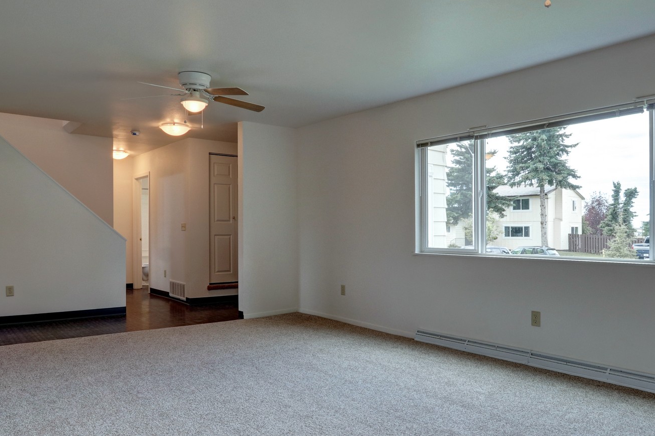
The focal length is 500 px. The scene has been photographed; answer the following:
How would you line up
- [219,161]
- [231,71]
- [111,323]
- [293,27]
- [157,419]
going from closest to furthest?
[157,419]
[293,27]
[231,71]
[111,323]
[219,161]

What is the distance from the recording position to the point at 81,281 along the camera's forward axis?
6.23 meters

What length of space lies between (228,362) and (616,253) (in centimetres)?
313

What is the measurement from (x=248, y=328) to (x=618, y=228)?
12.1 ft

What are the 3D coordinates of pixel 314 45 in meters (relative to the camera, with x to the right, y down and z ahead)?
(-0.09, -1.25, 3.66)

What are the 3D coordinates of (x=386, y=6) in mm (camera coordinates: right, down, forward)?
(357, -1271, 3033)

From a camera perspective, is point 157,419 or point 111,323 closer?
point 157,419

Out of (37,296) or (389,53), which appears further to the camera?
(37,296)

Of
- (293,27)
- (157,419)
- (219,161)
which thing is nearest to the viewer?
(157,419)

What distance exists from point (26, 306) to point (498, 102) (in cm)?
565

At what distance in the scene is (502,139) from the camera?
4.42 m

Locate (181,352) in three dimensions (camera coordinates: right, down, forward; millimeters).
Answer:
(-1300, 1210, 4398)

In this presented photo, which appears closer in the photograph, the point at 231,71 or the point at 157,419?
the point at 157,419

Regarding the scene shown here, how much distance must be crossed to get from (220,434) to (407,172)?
10.9 feet

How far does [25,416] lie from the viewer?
290 centimetres

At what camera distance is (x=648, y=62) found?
3443mm

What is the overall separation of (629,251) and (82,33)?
4.12 metres

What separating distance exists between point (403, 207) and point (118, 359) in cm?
305

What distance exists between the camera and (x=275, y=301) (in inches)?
250

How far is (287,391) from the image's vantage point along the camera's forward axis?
3345 millimetres

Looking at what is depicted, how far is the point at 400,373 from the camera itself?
12.3 ft

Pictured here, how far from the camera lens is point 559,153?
402 cm

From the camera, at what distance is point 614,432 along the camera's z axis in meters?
2.62
